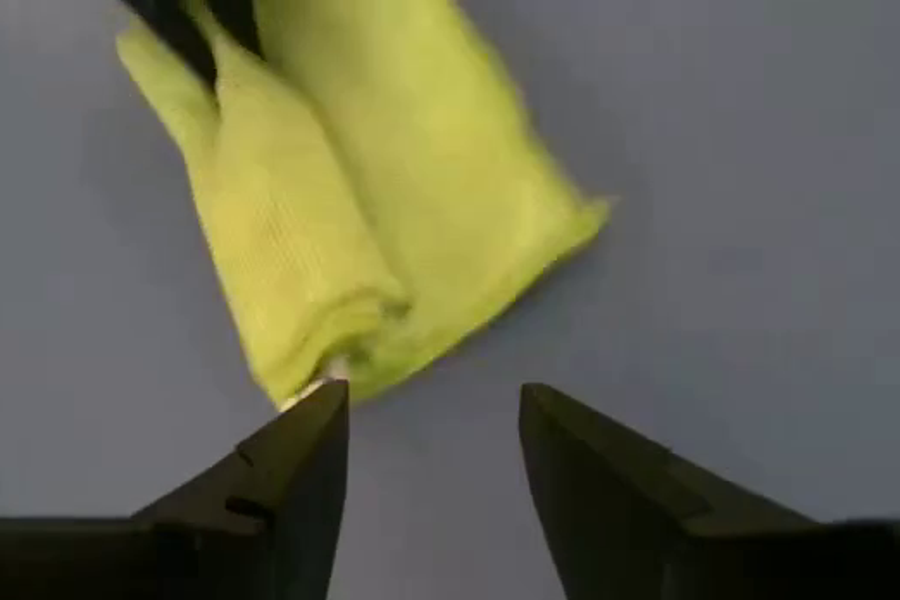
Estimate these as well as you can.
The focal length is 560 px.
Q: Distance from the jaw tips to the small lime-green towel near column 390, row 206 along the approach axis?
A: around 69 mm
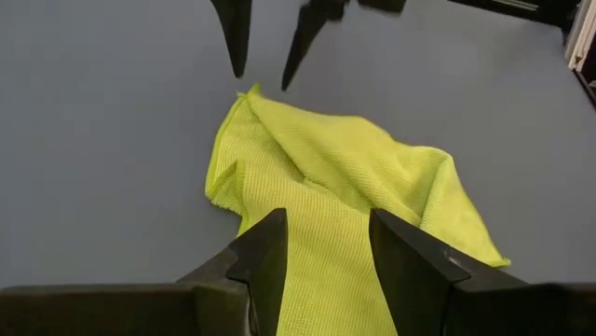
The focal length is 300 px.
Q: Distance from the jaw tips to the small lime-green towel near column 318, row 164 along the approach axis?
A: around 113 mm
